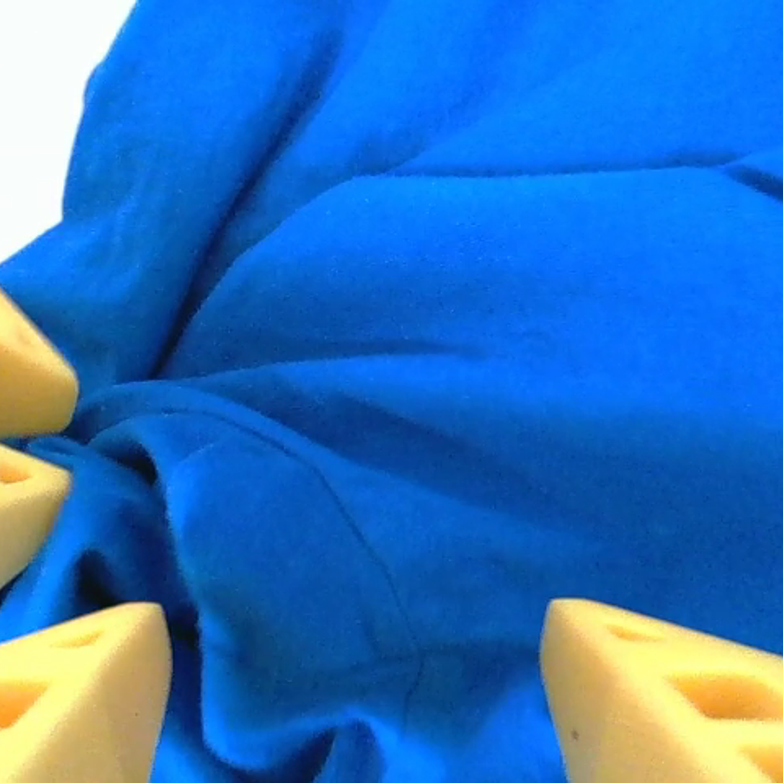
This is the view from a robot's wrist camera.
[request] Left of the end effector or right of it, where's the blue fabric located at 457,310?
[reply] right
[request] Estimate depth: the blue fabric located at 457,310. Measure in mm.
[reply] 121 millimetres
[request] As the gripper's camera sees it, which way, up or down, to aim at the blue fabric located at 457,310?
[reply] up
